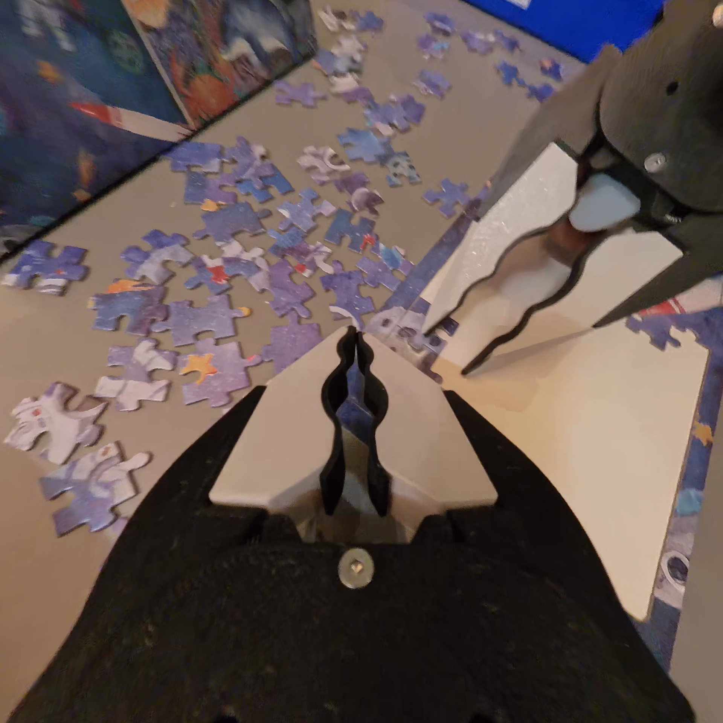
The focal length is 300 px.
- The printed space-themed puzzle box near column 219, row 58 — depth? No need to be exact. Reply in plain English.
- Relative to the camera, the printed space-themed puzzle box near column 219, row 58 sits at a depth of 21 centimeters.
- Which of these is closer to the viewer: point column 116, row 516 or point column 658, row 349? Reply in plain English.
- Between point column 116, row 516 and point column 658, row 349, the lens is nearest to point column 116, row 516.
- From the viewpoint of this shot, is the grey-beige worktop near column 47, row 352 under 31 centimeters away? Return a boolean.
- true
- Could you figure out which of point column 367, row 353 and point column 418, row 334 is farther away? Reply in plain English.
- Depth comparison of point column 367, row 353 and point column 418, row 334: the farther is point column 418, row 334.
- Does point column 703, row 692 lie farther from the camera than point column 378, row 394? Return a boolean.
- true
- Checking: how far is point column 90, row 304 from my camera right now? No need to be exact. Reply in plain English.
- Seen from the camera, point column 90, row 304 lies at a depth of 16 centimeters.
